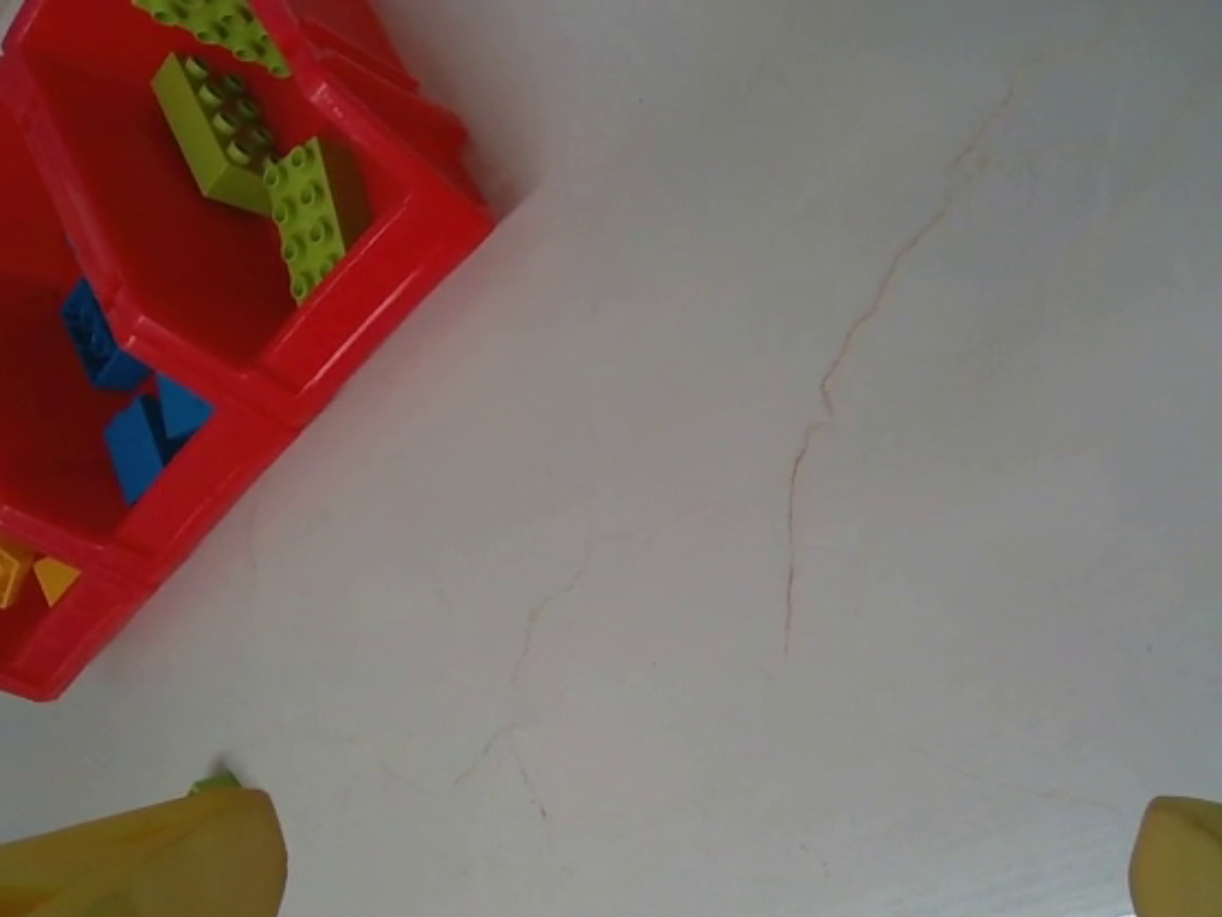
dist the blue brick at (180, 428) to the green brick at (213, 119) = 0.128 m.
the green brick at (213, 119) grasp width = 0.036 m.
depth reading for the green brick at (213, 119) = 0.350 m.
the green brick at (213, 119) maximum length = 0.068 m.
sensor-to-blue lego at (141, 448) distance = 0.377 m.
